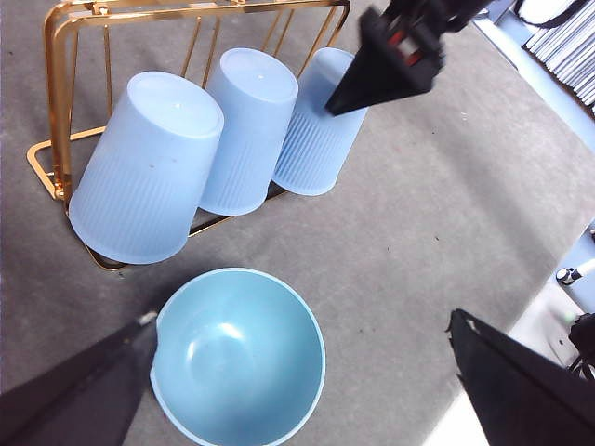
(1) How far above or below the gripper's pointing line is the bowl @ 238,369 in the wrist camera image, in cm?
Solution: Down by 14.7 cm.
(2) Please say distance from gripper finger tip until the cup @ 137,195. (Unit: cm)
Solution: Around 17.2 cm.
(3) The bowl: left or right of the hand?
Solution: Left.
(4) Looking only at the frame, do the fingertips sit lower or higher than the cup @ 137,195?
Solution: Lower.
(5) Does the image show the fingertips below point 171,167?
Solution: Yes.
